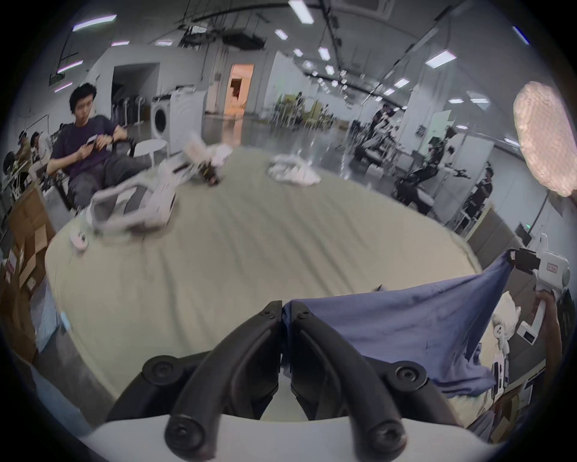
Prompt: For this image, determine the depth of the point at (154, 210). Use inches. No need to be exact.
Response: 12 inches

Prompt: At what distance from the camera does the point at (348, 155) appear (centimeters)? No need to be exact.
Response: 388 centimeters

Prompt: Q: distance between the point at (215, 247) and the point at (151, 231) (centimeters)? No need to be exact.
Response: 19 centimeters

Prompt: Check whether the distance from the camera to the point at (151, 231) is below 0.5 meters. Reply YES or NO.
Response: YES

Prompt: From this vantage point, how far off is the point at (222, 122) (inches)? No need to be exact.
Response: 163 inches

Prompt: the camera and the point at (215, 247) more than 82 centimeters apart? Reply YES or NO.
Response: NO

